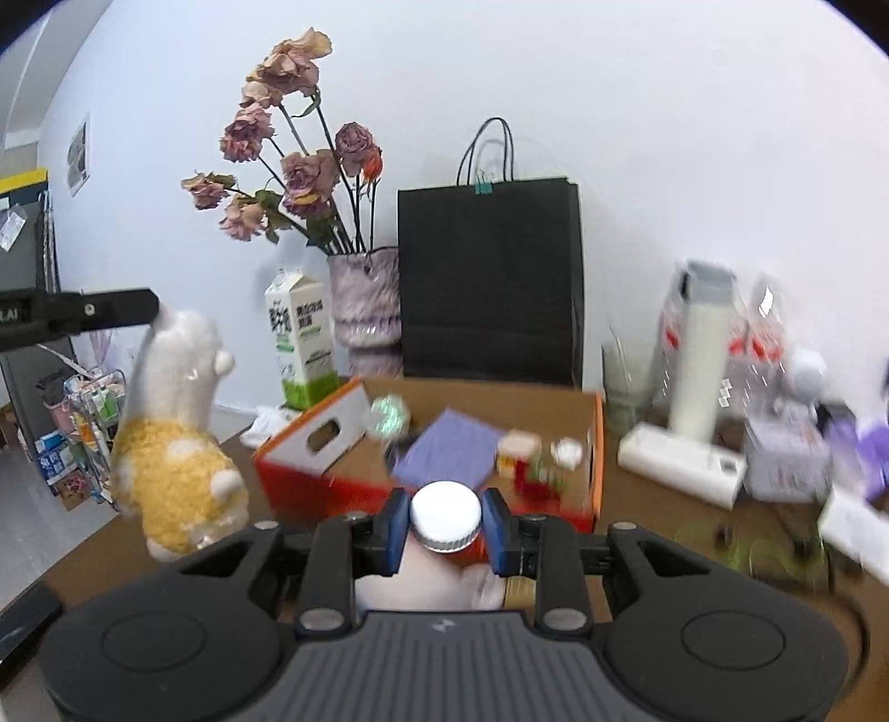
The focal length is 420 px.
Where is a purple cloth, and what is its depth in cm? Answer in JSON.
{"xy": [458, 450], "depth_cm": 47.8}
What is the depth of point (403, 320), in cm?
60.4
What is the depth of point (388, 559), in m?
0.094
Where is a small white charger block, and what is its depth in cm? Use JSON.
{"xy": [708, 472], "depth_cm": 37.5}
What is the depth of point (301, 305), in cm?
60.1
